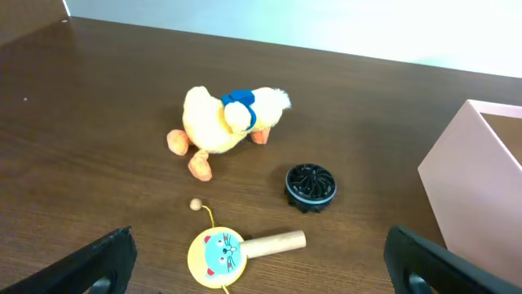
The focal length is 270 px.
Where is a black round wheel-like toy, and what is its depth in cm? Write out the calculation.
Pixel: (311, 188)
Edges: (285, 188), (336, 188)
Apparent span = 336 - 285 = 51 px
Physical span ≈ 5.1 cm
Depth = focal length × physical span / apparent span = 270 × 5.1 / 51 = 27.0 cm
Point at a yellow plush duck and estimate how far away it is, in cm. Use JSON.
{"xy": [220, 121], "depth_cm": 28.0}
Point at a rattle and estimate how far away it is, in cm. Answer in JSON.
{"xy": [220, 251], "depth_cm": 22.1}
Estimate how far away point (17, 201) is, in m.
0.254
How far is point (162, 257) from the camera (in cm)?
22.6
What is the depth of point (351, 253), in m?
0.242
